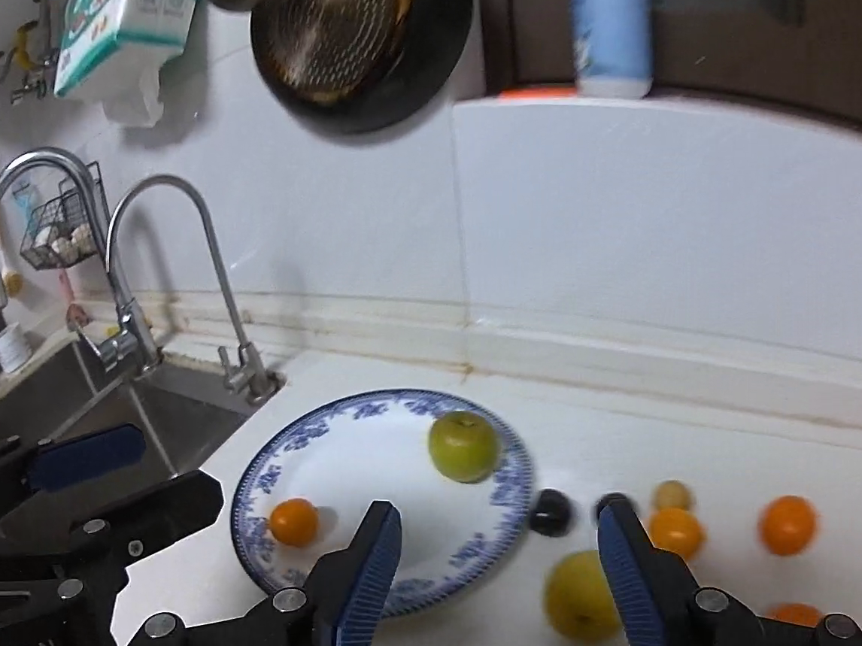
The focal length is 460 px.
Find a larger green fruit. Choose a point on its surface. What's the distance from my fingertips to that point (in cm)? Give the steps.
Where the fingertips would meet: pixel (503, 513), depth ≈ 12.9 cm
Larger green fruit: pixel (465, 447), depth ≈ 30.2 cm
Forward = object depth - fingertip depth = 30.2 - 12.9 = 17.3 cm
Right of the fingertips ≈ -2.4 cm
Down from the fingertips ≈ 0.4 cm
Total distance = √(forward² + right² + down²) = √(17.3² + (-2.4)² + 0.4²) = 17.5 cm
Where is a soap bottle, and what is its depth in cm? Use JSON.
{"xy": [599, 19], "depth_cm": 25.7}
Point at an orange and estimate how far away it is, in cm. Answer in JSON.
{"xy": [787, 521], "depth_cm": 23.9}
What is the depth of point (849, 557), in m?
0.24
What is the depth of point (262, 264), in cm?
49.0
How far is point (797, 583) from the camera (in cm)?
23.1
